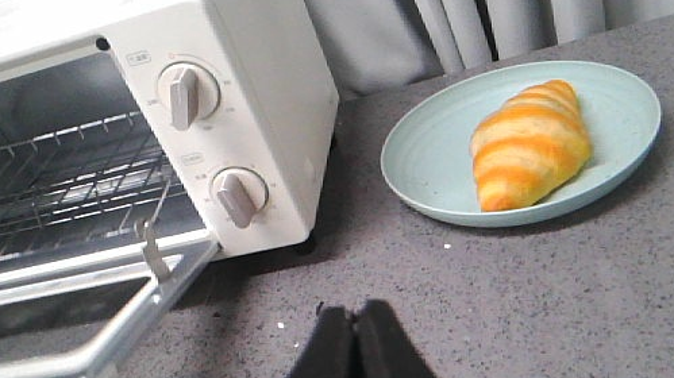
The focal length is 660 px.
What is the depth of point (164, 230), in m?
0.49
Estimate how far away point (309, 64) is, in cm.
54.1
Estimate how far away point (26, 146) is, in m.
0.64
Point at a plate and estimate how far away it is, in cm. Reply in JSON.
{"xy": [424, 157], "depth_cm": 53.4}
